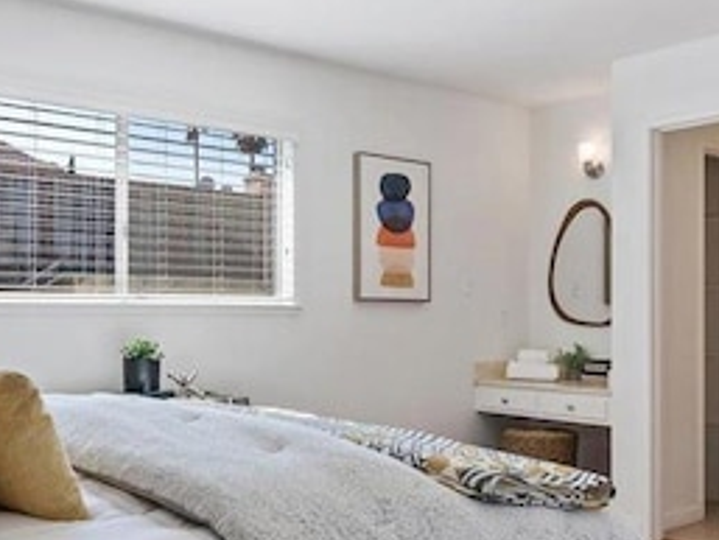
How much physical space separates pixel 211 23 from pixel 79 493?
2.84 metres

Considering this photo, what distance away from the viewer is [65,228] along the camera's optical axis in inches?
147

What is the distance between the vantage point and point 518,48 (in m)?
4.51

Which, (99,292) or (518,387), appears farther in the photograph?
(518,387)

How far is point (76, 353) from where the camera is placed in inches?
144

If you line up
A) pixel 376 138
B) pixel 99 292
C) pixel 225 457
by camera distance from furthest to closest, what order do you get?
1. pixel 376 138
2. pixel 99 292
3. pixel 225 457

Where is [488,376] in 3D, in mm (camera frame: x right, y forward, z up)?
(734, 5416, -628)

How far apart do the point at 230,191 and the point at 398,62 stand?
43.7 inches

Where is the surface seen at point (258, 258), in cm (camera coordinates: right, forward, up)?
(-51, 446, 5)

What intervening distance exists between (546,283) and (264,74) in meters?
2.24

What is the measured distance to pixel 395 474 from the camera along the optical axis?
1.67 m

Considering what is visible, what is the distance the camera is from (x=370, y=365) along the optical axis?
4818 millimetres

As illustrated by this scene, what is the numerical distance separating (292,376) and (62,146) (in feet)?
5.09

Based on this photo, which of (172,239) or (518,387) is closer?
(172,239)

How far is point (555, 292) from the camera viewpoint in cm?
557

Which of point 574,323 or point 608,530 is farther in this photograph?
point 574,323

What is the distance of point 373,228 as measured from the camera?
4.85 meters

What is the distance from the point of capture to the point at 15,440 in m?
1.53

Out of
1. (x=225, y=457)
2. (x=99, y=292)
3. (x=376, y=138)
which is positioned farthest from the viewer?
(x=376, y=138)

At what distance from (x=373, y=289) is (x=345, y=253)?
255 mm

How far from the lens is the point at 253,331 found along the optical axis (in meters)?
4.30

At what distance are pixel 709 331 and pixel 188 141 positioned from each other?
127 inches

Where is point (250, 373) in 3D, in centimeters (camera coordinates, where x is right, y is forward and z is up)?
(-53, 428, -49)
